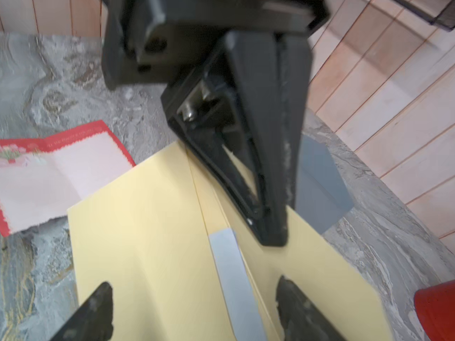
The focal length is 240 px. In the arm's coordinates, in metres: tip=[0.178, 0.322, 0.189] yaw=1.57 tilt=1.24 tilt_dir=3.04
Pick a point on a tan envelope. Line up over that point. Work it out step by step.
Tan envelope: at (153, 262)
Spot straight below the gripper: (183, 313)
Offset right in the image ≈ -0.017 m
Offset up in the image ≈ 0.024 m
Image right, in the arm's axes = (cos(yaw), sin(yaw)) = (cos(1.57), sin(1.57)) = (0.001, 1.000)
Image up, in the arm's axes = (-sin(yaw), cos(yaw)) = (-1.000, 0.001)
Move = offset right × image right + offset up × image up = -0.017 × (0.001, 1.000) + 0.024 × (-1.000, 0.001) = (-0.024, -0.017) m
Goal = tip + move = (0.178, 0.322) + (-0.024, -0.017) = (0.154, 0.305) m
Length of the move = √((-0.024)² + (-0.017)²) = 0.029 m
Lined up already (within 0.02 m)? 0.029 ≥ 0.02, so no
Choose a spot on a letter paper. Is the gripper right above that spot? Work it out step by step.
Letter paper: at (38, 178)
Spot straight below the gripper: (183, 313)
Offset right in the image ≈ -0.151 m
Offset up in the image ≈ 0.148 m
Image right, in the arm's axes = (cos(yaw), sin(yaw)) = (cos(1.57), sin(1.57)) = (0.001, 1.000)
Image up, in the arm's axes = (-sin(yaw), cos(yaw)) = (-1.000, 0.001)
Move = offset right × image right + offset up × image up = -0.151 × (0.001, 1.000) + 0.148 × (-1.000, 0.001) = (-0.148, -0.151) m
Goal = tip + move = (0.178, 0.322) + (-0.148, -0.151) = (0.030, 0.171) m
Length of the move = √((-0.148)² + (-0.151)²) = 0.211 m
Lined up (within 0.02 m)? 0.211 ≥ 0.02, so no
